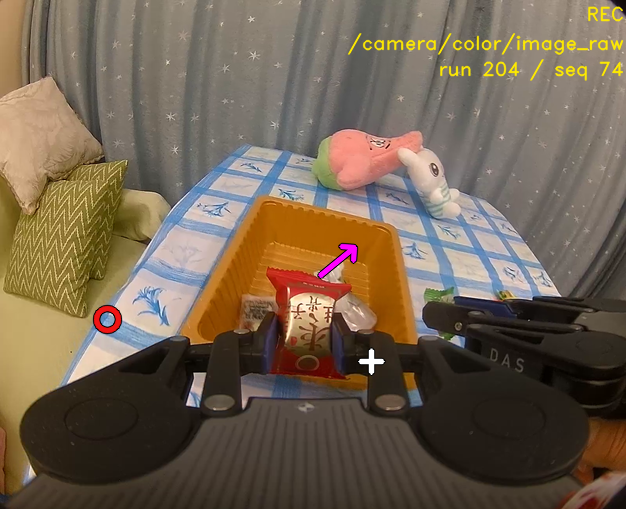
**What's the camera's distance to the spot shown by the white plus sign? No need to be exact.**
81 mm

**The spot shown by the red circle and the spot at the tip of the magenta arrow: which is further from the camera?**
the spot at the tip of the magenta arrow

